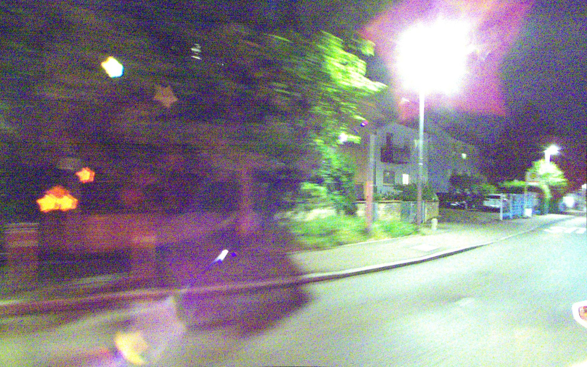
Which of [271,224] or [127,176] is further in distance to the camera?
[271,224]

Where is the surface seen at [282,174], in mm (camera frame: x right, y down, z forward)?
(-443, -355, 9705)

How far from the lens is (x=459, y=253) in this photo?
7878mm

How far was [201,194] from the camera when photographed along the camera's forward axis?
8856 millimetres

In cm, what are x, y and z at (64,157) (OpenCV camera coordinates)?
(-594, -70, 773)

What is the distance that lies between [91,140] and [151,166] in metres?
1.45

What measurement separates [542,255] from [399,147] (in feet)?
63.8

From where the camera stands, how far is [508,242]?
988 cm

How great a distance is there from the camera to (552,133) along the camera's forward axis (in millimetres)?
38343

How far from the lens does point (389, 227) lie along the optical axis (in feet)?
32.6

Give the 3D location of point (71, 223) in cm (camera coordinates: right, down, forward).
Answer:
(-599, 96, 805)

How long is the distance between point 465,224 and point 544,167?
2258 centimetres

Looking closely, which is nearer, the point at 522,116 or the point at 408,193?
the point at 408,193

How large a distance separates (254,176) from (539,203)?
98.7 feet

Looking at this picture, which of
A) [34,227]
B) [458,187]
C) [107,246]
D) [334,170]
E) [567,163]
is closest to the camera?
[107,246]

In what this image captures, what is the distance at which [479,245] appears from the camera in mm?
9217

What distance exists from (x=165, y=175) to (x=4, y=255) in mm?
6592

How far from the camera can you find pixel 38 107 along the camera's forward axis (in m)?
6.62

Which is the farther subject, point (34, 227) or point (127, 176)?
point (34, 227)

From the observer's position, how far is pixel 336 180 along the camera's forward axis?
1303 cm

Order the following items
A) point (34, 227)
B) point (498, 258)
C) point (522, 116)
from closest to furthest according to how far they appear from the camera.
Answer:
point (498, 258) < point (34, 227) < point (522, 116)

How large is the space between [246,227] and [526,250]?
25.7ft

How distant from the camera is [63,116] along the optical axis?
618cm
